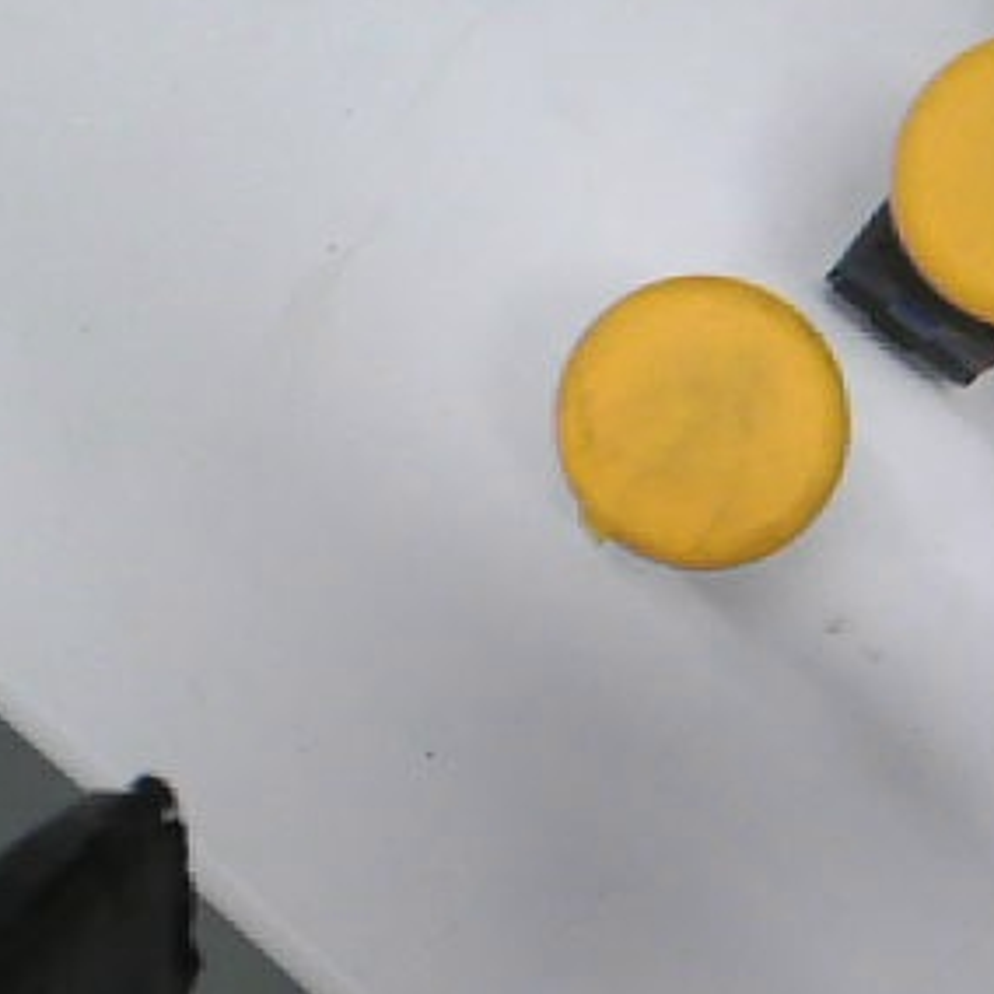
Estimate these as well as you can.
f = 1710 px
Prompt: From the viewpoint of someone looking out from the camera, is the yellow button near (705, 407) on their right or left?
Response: right

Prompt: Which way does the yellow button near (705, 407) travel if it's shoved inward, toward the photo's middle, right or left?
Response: left

